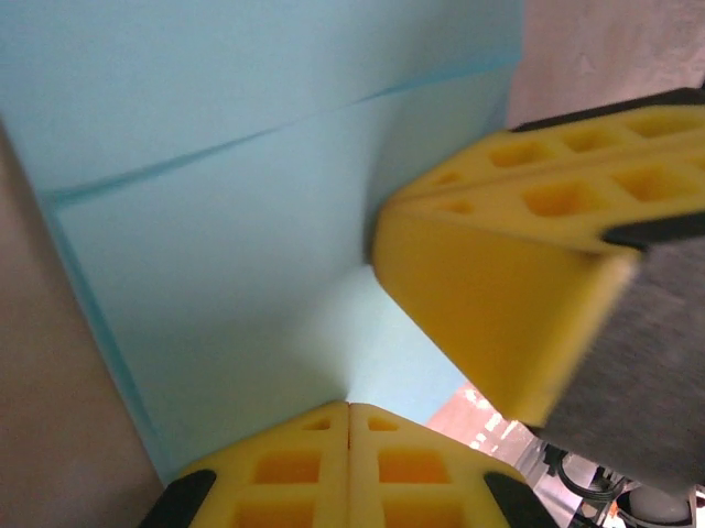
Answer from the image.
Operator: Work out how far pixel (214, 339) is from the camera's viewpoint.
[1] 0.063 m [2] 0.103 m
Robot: [1] 0.063 m
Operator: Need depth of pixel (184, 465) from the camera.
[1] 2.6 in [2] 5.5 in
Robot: [1] 2.6 in
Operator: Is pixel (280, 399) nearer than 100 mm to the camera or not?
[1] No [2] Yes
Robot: [2] Yes
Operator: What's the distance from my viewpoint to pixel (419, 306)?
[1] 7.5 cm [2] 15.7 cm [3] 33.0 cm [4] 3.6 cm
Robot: [1] 7.5 cm
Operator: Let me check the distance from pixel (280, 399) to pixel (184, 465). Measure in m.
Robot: 0.019 m
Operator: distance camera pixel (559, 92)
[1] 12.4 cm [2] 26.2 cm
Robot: [1] 12.4 cm
